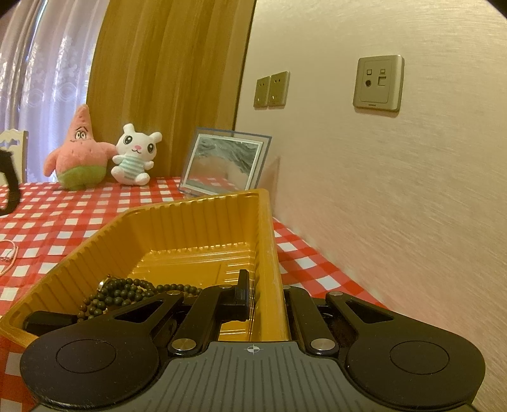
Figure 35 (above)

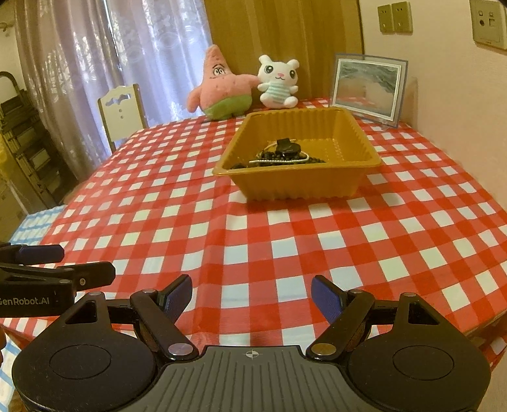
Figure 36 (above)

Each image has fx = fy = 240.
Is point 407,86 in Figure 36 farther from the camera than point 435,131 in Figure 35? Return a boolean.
true
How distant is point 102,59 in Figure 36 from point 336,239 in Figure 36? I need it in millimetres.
1922
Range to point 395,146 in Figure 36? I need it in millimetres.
425
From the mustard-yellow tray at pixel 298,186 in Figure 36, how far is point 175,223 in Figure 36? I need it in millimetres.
179
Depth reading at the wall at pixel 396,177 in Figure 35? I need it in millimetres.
257
